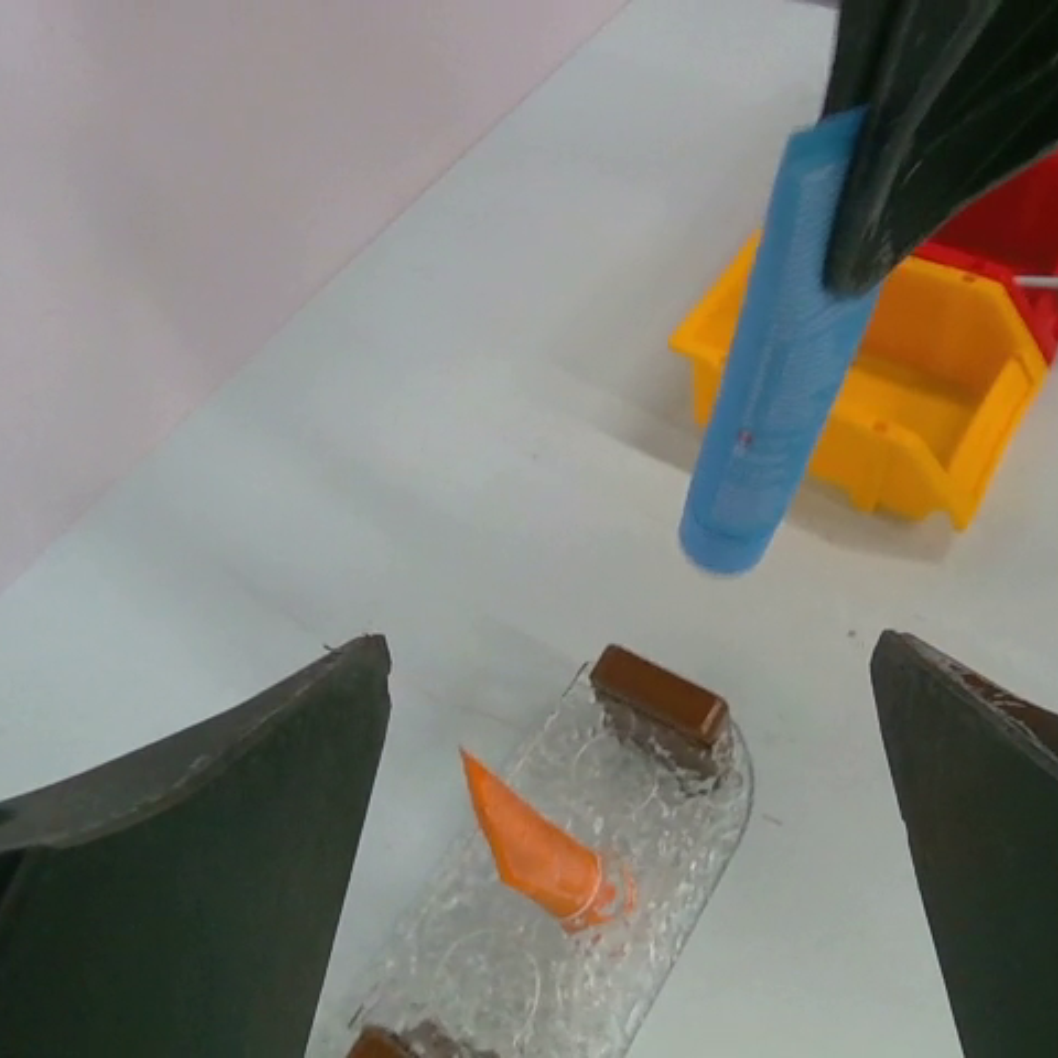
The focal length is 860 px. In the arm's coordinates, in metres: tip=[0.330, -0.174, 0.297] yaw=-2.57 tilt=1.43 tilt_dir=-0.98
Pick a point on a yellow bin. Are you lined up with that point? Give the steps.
Yellow bin: pixel (948, 373)
Where the gripper would land if it went straight down: (723, 897)
Error right in the image ≈ 0.151 m
Error up in the image ≈ 0.286 m
Image right, in the arm's axes = (cos(yaw), sin(yaw)) = (cos(-2.57), sin(-2.57)) = (-0.841, -0.541)
Image up, in the arm's axes = (-sin(yaw), cos(yaw)) = (0.541, -0.841)
Move = error right × image right + error up × image up = 0.151 × (-0.841, -0.541) + 0.286 × (0.541, -0.841) = (0.028, -0.322) m
Target = tip + move = (0.330, -0.174) + (0.028, -0.322) = (0.358, -0.496) m
Length of the move = √(0.028² + (-0.322)²) = 0.323 m
Lined up (within 0.02 m)? 0.323 ≥ 0.02, so no
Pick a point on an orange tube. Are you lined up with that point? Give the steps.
Orange tube: pixel (541, 860)
Where the gripper would land if it went straight down: (723, 897)
Error right in the image ≈ -0.052 m
Error up in the image ≈ -0.007 m (measured parallel to the ground, though from here the point appears above the landing spot)
Image right, in the arm's axes = (cos(yaw), sin(yaw)) = (cos(-2.57), sin(-2.57)) = (-0.841, -0.541)
Image up, in the arm's axes = (-sin(yaw), cos(yaw)) = (0.541, -0.841)
Move = error right × image right + error up × image up = -0.052 × (-0.841, -0.541) + (-0.007) × (0.541, -0.841) = (0.040, 0.034) m
Target = tip + move = (0.330, -0.174) + (0.040, 0.034) = (0.370, -0.140) m
Length of the move = √(0.040² + 0.034²) = 0.052 m
Lined up (within 0.02 m)? 0.052 ≥ 0.02, so no
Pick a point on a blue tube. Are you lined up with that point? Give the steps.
Blue tube: pixel (796, 331)
Where the gripper would land if it went straight down: (723, 897)
Error right in the image ≈ 0.036 m
Error up in the image ≈ 0.072 m
Image right, in the arm's axes = (cos(yaw), sin(yaw)) = (cos(-2.57), sin(-2.57)) = (-0.841, -0.541)
Image up, in the arm's axes = (-sin(yaw), cos(yaw)) = (0.541, -0.841)
Move = error right × image right + error up × image up = 0.036 × (-0.841, -0.541) + 0.072 × (0.541, -0.841) = (0.009, -0.080) m
Target = tip + move = (0.330, -0.174) + (0.009, -0.080) = (0.339, -0.254) m
Length of the move = √(0.009² + (-0.080)²) = 0.081 m
Lined up (within 0.02 m)? 0.081 ≥ 0.02, so no
